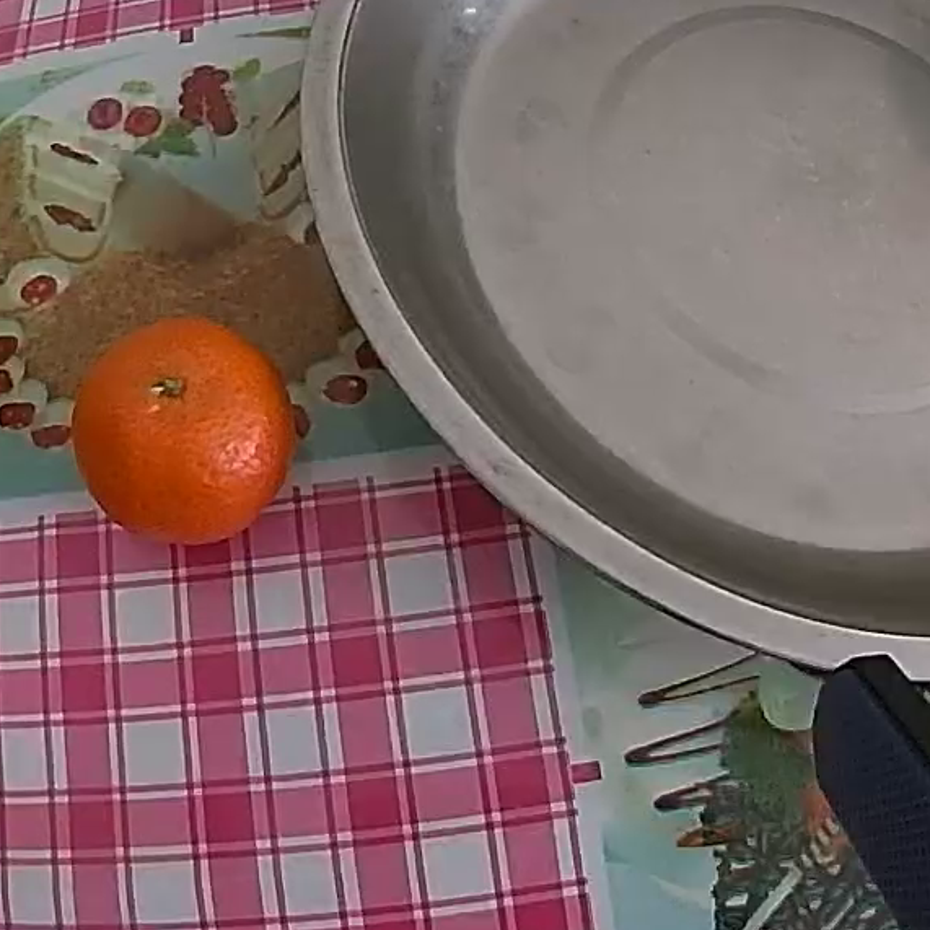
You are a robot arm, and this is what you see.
Question: Suppose the planner mirrors the frame horizontally. Which side, right or left, holds the steel plate near (x=818, y=238)?
Options: right | left
Answer: left

Question: Which way should the steel plate near (x=818, y=238) be pushed to move it toward the nearest side edge of the photo, right or left?
Options: left | right
Answer: right

